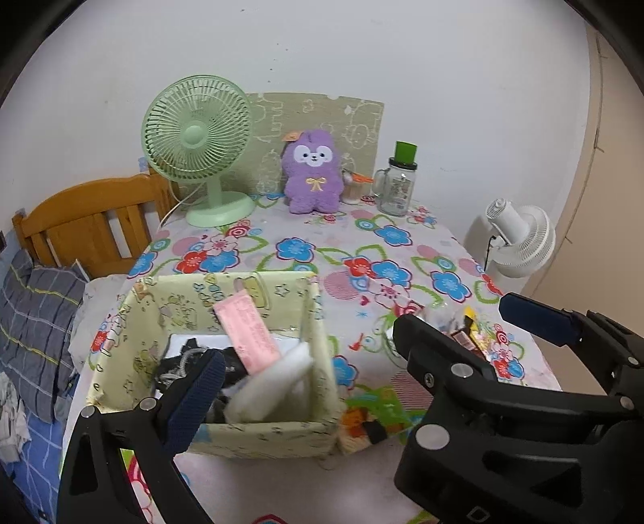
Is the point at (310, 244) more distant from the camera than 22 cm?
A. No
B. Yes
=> B.
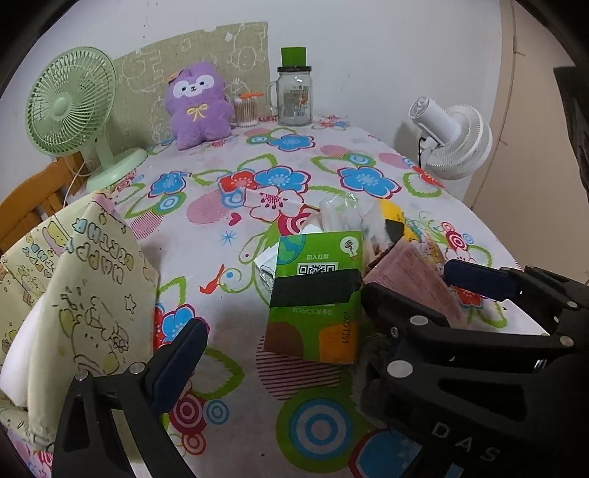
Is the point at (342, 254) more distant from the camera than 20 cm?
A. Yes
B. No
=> B.
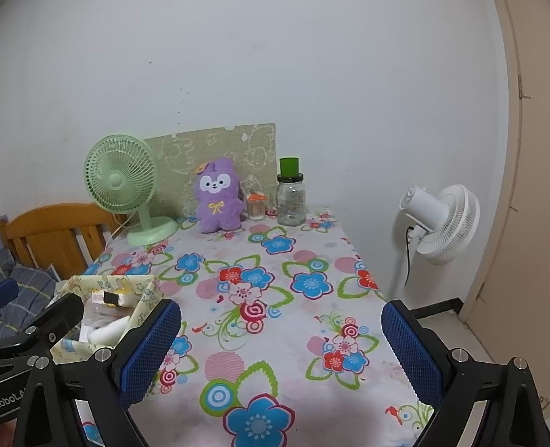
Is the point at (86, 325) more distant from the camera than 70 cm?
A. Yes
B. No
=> B.
